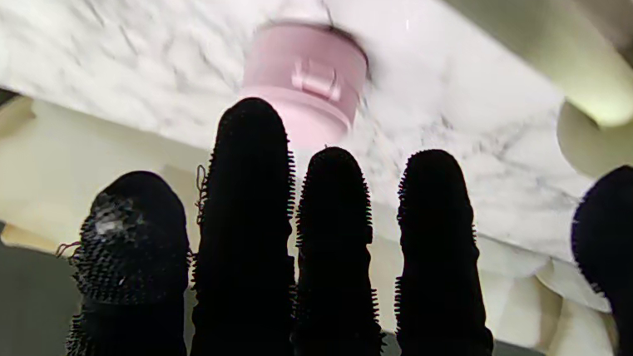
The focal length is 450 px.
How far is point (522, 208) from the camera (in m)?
0.460
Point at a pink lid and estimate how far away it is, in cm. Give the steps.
Location: (307, 63)
Endpoints: (246, 68), (358, 100)
Apparent size = sqrt((358 - 246)^2 + (100 - 68)^2) = 116 px
True size: about 5.9 cm
Depth = focal length * true size / apparent size = 450 * 5.9 / 116 = 22.9 cm
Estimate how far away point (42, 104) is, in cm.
54.0
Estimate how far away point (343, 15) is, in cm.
21.2
